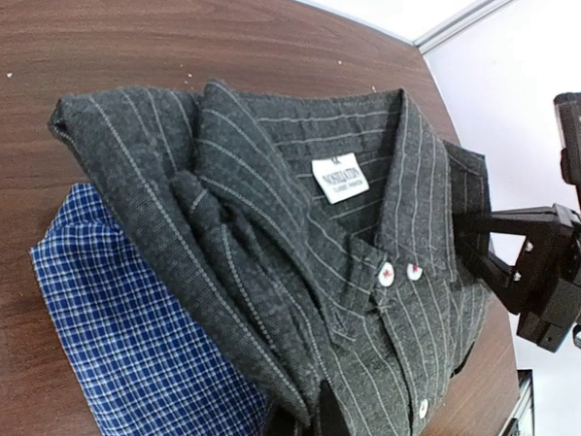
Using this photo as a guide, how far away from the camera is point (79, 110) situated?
0.076 metres

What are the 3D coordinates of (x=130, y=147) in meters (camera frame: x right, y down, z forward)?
(-0.042, -0.019, 0.078)

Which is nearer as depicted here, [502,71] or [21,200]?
[21,200]

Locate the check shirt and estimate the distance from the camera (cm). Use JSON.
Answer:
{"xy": [132, 343], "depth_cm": 15.9}

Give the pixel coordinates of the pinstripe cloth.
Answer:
(306, 235)

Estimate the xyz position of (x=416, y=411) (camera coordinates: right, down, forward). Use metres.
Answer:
(0.059, 0.092, 0.129)

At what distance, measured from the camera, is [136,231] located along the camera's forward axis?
7.4 centimetres

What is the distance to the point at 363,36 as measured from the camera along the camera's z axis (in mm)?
423

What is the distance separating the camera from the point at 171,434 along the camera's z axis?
0.150 meters

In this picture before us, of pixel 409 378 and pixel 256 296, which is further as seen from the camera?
pixel 409 378

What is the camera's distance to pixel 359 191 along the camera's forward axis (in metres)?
0.159

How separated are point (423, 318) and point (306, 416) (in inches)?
3.71

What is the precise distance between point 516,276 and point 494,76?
0.498 metres

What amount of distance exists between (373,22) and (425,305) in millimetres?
495

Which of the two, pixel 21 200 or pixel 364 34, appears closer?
pixel 21 200

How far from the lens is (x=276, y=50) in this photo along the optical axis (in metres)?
0.306

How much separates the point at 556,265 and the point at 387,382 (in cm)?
12.2

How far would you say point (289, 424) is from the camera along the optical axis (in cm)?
6.6

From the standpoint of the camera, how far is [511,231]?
0.550ft
